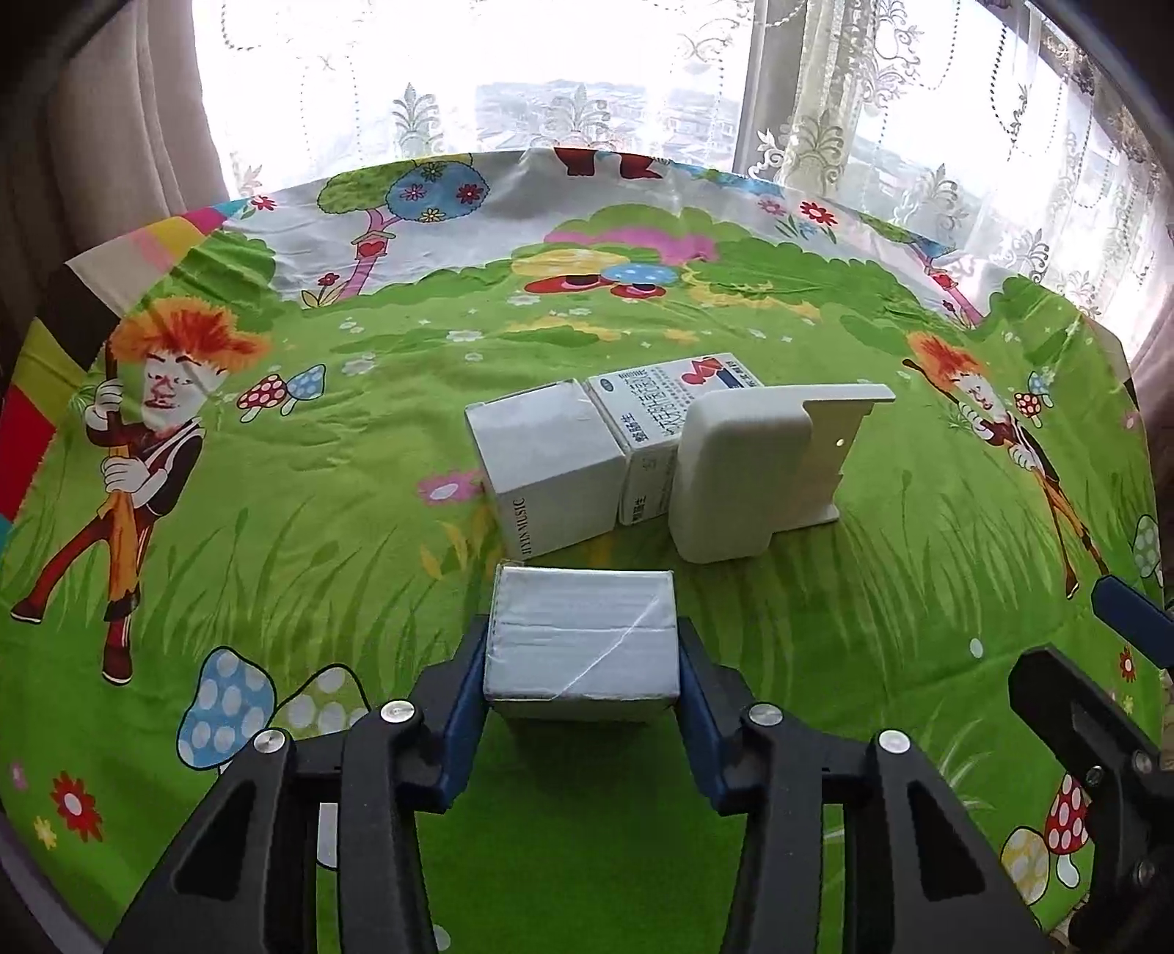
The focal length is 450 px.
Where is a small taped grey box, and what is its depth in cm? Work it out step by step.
Position in the image: (582, 643)
Opposite edges: (485, 641), (680, 649)
Span in pixels = √((680 - 485)² + (649 - 641)²) = 195 px
Real span ≈ 4.5 cm
Distance from the camera = focal length · real span / span in pixels = 450 · 4.5 / 195 = 10.4 cm
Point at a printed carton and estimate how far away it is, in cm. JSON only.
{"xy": [654, 426], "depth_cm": 14.3}
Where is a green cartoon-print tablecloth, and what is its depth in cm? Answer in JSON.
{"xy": [294, 514], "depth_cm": 16.6}
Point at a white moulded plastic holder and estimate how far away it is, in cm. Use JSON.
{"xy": [749, 470], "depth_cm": 12.3}
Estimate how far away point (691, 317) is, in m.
0.264
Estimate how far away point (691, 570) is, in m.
0.157
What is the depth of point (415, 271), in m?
0.302
